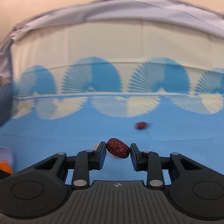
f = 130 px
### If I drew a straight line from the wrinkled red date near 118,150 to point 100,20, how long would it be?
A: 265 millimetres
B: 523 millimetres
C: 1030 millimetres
B

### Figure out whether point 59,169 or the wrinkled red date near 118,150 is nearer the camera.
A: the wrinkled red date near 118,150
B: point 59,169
B

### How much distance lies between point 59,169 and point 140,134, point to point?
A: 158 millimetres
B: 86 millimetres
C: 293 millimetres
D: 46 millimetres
C

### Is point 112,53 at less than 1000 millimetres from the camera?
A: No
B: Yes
B

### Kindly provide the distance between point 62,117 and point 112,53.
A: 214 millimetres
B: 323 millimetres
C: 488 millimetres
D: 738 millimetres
B

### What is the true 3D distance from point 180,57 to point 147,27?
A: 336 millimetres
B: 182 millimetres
B

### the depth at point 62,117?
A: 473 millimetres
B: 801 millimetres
A

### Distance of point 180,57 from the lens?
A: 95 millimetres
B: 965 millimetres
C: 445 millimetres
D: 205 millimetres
C

